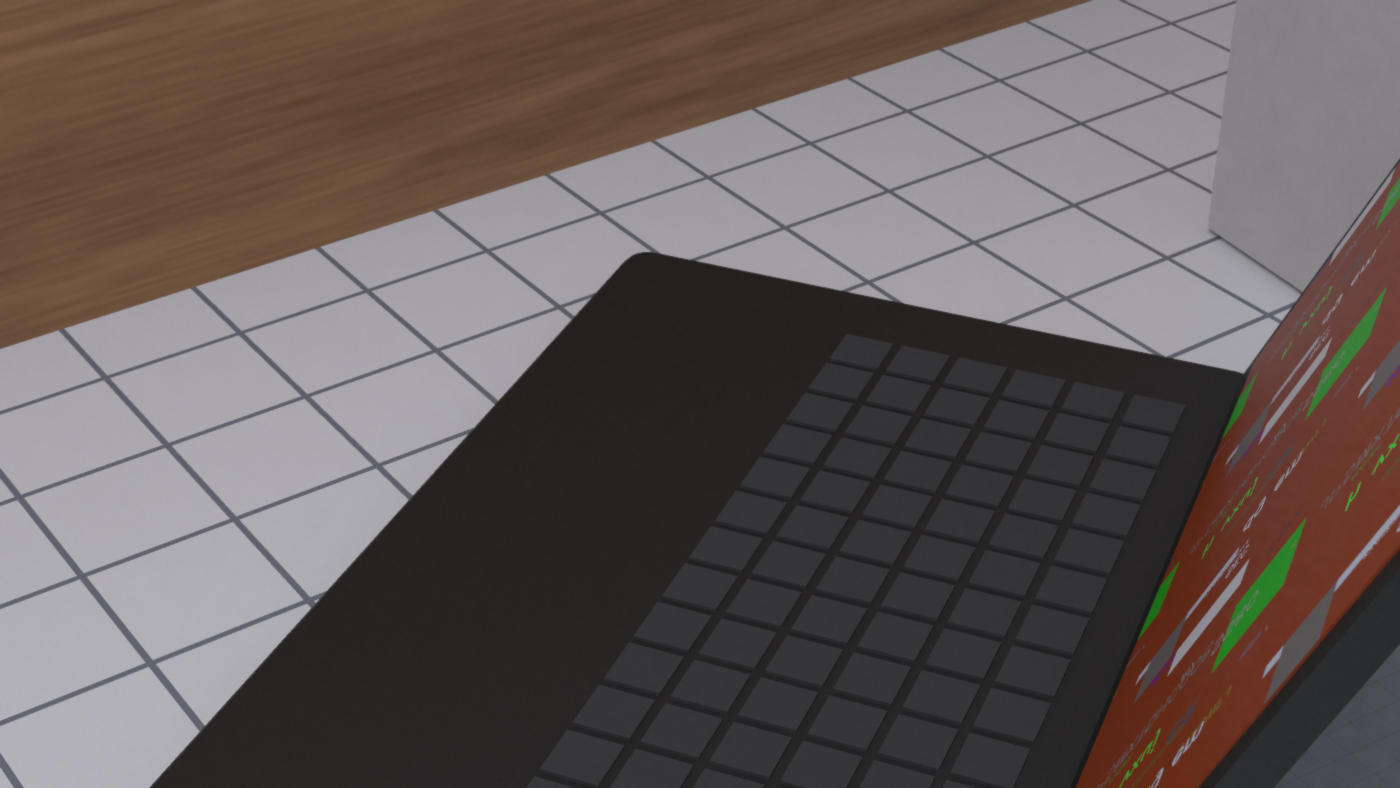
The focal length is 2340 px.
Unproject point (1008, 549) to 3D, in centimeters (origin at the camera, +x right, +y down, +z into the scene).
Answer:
(8.7, 4.4, 66.0)

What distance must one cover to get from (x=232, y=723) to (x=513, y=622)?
8.1cm

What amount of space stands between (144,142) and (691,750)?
1.035 feet

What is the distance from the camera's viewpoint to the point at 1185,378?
73.6cm

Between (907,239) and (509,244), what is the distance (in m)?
0.143

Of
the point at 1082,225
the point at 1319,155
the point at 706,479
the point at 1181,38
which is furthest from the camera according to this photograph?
the point at 1181,38

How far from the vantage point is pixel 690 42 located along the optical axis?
897 mm

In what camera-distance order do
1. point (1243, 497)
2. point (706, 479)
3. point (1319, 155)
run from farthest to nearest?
point (1319, 155) → point (706, 479) → point (1243, 497)

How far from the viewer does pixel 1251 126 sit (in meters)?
0.805

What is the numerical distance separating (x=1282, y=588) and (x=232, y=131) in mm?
452

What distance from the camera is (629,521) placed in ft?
2.210

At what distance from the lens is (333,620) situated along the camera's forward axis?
636 millimetres

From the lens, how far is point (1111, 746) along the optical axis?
1.806 ft

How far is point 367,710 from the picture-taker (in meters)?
0.605

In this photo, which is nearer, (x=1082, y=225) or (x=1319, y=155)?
(x=1319, y=155)

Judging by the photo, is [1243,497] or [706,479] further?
[706,479]

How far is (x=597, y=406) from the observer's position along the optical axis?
2.377 ft

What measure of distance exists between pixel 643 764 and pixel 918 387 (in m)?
0.192

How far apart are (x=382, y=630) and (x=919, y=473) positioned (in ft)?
0.547

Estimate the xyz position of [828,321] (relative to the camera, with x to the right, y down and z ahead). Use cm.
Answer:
(4.2, -2.4, 76.6)

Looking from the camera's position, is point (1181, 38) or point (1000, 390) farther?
point (1181, 38)

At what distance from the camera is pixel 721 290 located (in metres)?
0.784

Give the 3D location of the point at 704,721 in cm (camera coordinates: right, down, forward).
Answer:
(0.1, 8.4, 59.9)
